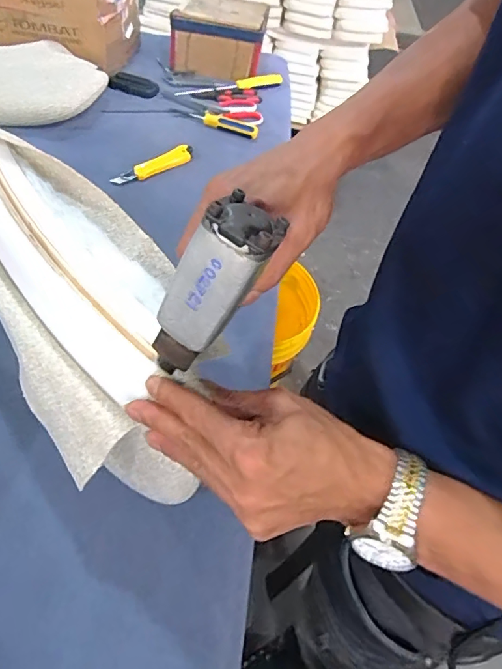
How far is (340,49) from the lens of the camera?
1.924 metres

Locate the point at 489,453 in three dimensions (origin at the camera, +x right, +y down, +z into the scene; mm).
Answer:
(134, 63, 293)

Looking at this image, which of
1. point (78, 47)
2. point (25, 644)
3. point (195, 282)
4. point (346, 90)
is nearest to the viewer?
point (195, 282)

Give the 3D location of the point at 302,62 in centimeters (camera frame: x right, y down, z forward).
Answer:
(24.1, -125.0, 196.9)

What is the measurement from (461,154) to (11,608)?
0.481m

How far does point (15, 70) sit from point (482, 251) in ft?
3.051

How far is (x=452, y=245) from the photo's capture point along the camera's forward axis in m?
0.272

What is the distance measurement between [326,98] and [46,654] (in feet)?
7.512

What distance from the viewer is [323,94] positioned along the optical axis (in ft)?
6.891

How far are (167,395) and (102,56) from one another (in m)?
0.922

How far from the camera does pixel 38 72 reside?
80.1 cm

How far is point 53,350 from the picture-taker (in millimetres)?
365

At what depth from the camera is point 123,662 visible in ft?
1.349

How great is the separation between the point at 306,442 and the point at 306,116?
7.394 feet

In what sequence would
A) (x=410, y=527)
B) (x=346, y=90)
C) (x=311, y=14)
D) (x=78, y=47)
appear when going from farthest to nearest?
1. (x=346, y=90)
2. (x=311, y=14)
3. (x=78, y=47)
4. (x=410, y=527)

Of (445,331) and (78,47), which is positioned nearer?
(445,331)

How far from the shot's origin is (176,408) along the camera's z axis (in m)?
0.302

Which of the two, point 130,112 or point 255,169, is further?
point 130,112

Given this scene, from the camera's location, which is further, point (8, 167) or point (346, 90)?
point (346, 90)

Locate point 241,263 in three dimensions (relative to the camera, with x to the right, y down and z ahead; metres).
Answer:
(-0.005, -0.039, 0.245)

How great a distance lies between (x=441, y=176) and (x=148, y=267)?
9.32 inches

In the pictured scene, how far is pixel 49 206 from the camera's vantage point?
0.385 meters

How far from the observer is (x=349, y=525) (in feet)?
1.004
